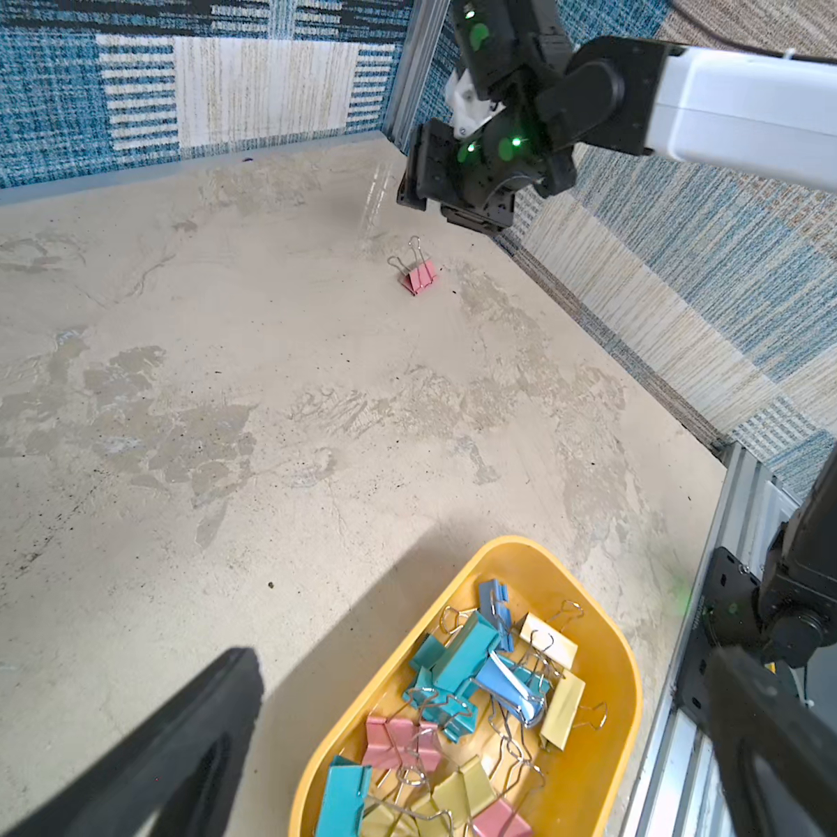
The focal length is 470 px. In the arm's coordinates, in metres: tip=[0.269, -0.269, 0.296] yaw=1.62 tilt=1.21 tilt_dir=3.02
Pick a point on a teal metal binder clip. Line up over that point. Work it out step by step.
Teal metal binder clip: pixel (349, 777)
Going straight down, the gripper lands at: (318, 767)
Gap right in the picture ≈ 0.023 m
Gap up in the picture ≈ -0.002 m
Picture right, in the arm's axes = (cos(yaw), sin(yaw)) = (cos(1.62), sin(1.62)) = (-0.049, 0.999)
Picture up, in the arm's axes = (-sin(yaw), cos(yaw)) = (-0.999, -0.049)
Move = gap right × picture right + gap up × picture up = 0.023 × (-0.049, 0.999) + (-0.002) × (-0.999, -0.049) = (0.001, 0.023) m
New position = tip + move = (0.269, -0.269) + (0.001, 0.023) = (0.270, -0.246) m
Length of the move = √(0.001² + 0.023²) = 0.023 m
Lined up before moving (within 0.02 m)? 0.023 ≥ 0.02, so no
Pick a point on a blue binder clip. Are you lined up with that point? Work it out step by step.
Blue binder clip: pixel (493, 597)
Going straight down, the gripper lands at: (318, 767)
Gap right in the picture ≈ 0.121 m
Gap up in the picture ≈ 0.113 m
Picture right, in the arm's axes = (cos(yaw), sin(yaw)) = (cos(1.62), sin(1.62)) = (-0.049, 0.999)
Picture up, in the arm's axes = (-sin(yaw), cos(yaw)) = (-0.999, -0.049)
Move = gap right × picture right + gap up × picture up = 0.121 × (-0.049, 0.999) + 0.113 × (-0.999, -0.049) = (-0.119, 0.115) m
New position = tip + move = (0.269, -0.269) + (-0.119, 0.115) = (0.150, -0.154) m
Length of the move = √((-0.119)² + 0.115²) = 0.165 m
Lined up (within 0.02 m)? 0.165 ≥ 0.02, so no
